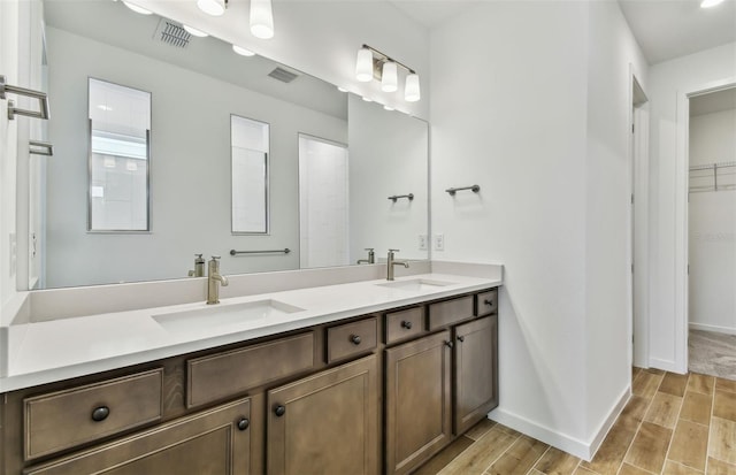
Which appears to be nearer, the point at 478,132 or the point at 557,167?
the point at 557,167

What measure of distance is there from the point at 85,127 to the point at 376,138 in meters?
1.54

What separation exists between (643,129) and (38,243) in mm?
4065

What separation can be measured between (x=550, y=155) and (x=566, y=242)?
495 mm

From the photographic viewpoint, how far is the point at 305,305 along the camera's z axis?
54.7 inches

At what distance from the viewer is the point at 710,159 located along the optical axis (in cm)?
411

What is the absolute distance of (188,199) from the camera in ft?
4.77

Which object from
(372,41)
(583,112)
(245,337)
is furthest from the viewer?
(372,41)

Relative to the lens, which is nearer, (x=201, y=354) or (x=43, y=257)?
(x=201, y=354)

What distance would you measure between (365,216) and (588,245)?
1.27 metres

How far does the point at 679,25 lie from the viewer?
2.47 m

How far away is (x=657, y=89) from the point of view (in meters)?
3.02

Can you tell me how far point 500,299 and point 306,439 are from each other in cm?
147

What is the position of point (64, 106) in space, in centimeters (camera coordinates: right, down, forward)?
(-105, -46, 120)

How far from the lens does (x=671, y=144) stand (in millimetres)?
2928

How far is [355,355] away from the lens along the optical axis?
4.47ft

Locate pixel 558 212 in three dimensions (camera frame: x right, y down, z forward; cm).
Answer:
(105, -14, 191)

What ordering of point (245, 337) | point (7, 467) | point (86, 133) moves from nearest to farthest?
point (7, 467) < point (245, 337) < point (86, 133)

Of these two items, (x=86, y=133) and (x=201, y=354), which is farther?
(x=86, y=133)

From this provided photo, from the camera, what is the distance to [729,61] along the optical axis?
2.70 metres

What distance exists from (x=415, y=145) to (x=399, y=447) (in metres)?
1.90

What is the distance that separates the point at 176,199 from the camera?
142cm

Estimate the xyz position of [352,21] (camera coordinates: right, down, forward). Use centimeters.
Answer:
(-9, -129, 206)
